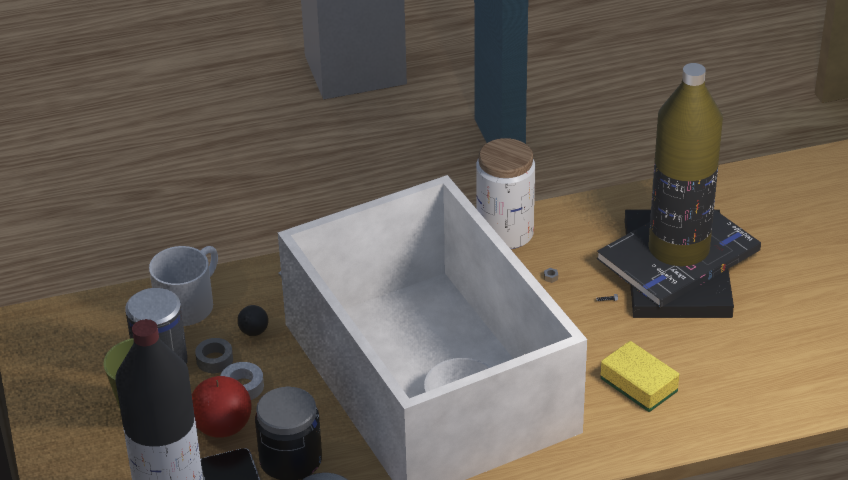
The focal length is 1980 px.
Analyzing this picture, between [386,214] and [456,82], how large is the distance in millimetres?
1859

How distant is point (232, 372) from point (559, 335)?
0.461 m

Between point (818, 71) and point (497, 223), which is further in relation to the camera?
point (818, 71)

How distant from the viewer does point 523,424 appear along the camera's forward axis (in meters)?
2.549

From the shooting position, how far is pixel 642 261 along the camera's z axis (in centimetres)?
281.9

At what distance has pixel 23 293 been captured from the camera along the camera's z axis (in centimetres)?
403.6

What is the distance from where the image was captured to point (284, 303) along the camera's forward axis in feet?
9.058

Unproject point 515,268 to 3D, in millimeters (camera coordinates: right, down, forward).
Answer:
(121, 38, 2614)

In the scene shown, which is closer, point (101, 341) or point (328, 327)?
point (328, 327)

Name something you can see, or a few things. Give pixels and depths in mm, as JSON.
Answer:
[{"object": "sponge", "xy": [639, 376], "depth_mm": 2648}]

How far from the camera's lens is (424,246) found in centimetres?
281.0

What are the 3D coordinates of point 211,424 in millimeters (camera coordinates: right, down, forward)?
(-277, 241, 2580)

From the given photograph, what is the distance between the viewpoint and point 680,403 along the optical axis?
265.7 centimetres

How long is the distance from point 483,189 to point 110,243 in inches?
59.34

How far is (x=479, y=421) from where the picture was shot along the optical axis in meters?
2.503

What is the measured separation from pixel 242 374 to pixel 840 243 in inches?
35.38

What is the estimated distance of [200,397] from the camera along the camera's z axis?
2.585 metres

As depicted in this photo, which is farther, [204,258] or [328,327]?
[204,258]
